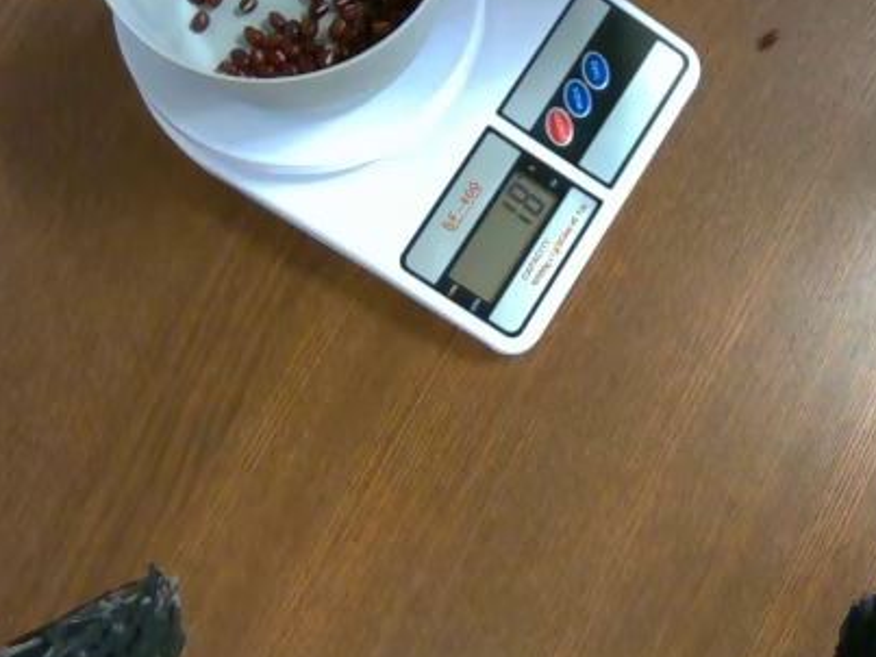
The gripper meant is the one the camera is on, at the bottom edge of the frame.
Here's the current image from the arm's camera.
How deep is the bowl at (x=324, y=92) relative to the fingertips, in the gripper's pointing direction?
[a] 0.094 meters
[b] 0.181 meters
[b] 0.181 meters
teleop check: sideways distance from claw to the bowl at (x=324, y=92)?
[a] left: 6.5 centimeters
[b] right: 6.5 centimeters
[a] left: 6.5 centimeters
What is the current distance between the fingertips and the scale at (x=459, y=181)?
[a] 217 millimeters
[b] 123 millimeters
[a] 217 millimeters
